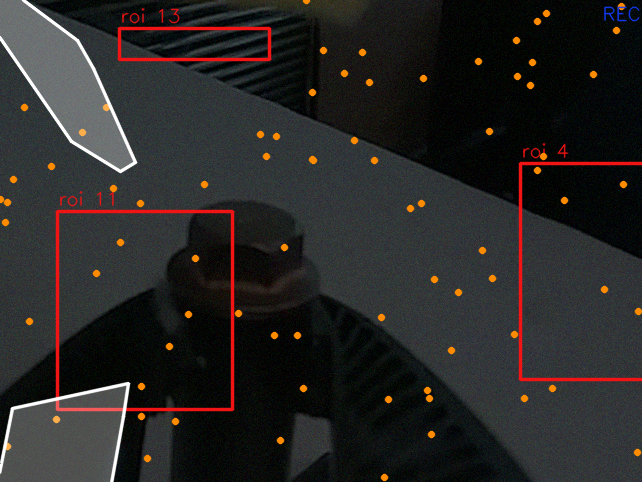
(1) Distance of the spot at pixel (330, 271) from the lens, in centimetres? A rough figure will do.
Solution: 40
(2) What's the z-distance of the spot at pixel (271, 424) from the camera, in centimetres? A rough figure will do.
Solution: 12
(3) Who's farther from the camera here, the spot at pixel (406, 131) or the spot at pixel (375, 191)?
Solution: spot at pixel (406, 131)
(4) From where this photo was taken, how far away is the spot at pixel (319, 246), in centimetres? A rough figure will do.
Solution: 42
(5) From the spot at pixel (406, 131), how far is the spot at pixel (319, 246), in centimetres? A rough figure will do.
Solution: 109
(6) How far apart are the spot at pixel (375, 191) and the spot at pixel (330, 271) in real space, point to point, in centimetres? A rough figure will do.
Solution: 10
